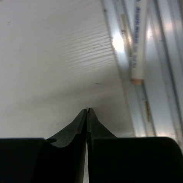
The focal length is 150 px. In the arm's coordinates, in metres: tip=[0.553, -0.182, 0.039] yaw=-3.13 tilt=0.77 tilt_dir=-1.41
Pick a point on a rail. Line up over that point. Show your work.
Rail: at (117, 42)
Where the gripper would land: (88, 110)
Error right in the picture ~ 0.029 m
Error up in the picture ~ 0.069 m
Picture right, in the arm's axes = (cos(yaw), sin(yaw)) = (cos(-3.13), sin(-3.13)) = (-1.000, -0.012)
Picture up, in the arm's axes = (-sin(yaw), cos(yaw)) = (0.012, -1.000)
Move = error right * picture right + error up * picture up = 0.029 * (-1.000, -0.012) + 0.069 * (0.012, -1.000) = (-0.028, -0.069) m
New position = tip + move = (0.553, -0.182) + (-0.028, -0.069) = (0.525, -0.251) m
Length of the move = sqrt((-0.028)**2 + (-0.069)**2) = 0.074 m
Already lined up (within 0.02 m)? 0.074 >= 0.02, so no
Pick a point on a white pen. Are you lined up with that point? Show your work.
White pen: at (138, 42)
Where the gripper would land: (88, 110)
Error right in the picture ~ 0.050 m
Error up in the picture ~ 0.068 m
Picture right, in the arm's axes = (cos(yaw), sin(yaw)) = (cos(-3.13), sin(-3.13)) = (-1.000, -0.012)
Picture up, in the arm's axes = (-sin(yaw), cos(yaw)) = (0.012, -1.000)
Move = error right * picture right + error up * picture up = 0.050 * (-1.000, -0.012) + 0.068 * (0.012, -1.000) = (-0.049, -0.069) m
New position = tip + move = (0.553, -0.182) + (-0.049, -0.069) = (0.504, -0.251) m
Length of the move = sqrt((-0.049)**2 + (-0.069)**2) = 0.085 m
Lined up (within 0.02 m)? 0.085 >= 0.02, so no
